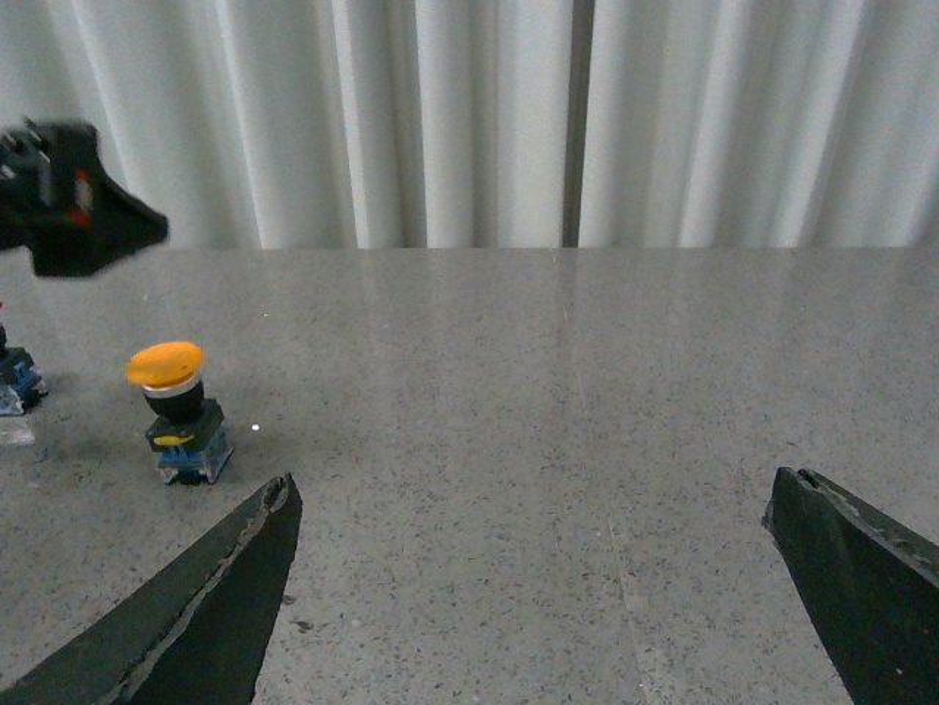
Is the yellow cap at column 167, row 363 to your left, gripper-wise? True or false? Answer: true
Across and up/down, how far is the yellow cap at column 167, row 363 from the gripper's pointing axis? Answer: 16.3 cm to the left and 8.0 cm down
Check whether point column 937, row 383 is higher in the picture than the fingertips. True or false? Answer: true
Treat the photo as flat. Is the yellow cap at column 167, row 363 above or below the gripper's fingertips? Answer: above
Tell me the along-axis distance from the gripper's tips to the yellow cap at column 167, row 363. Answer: 17.9 cm
